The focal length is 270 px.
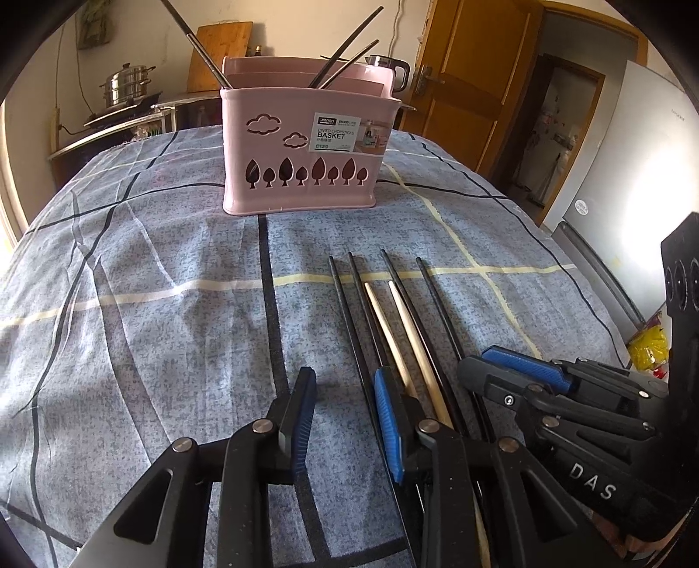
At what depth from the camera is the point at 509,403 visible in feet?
0.33

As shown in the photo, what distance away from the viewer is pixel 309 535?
7.9cm

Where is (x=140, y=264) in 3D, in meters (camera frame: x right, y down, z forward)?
(-0.149, -0.030, 0.152)

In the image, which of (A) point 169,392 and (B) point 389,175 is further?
(B) point 389,175

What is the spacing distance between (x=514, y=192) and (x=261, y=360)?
12.005 ft

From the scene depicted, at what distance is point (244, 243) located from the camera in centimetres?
18.3

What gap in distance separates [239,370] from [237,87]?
21.6cm

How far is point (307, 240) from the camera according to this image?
19.5 cm

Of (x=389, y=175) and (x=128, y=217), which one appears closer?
(x=128, y=217)

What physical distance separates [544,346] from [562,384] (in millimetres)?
74

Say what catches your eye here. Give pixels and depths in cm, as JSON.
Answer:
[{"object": "tablecloth", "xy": [130, 306], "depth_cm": 12.9}]

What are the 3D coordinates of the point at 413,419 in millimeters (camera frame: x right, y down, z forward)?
(23, 38, 83)

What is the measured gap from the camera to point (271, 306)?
0.15 metres

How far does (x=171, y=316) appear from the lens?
132mm

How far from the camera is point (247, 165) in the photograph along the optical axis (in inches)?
7.22

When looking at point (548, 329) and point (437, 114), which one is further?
point (437, 114)

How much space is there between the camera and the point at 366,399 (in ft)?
0.41
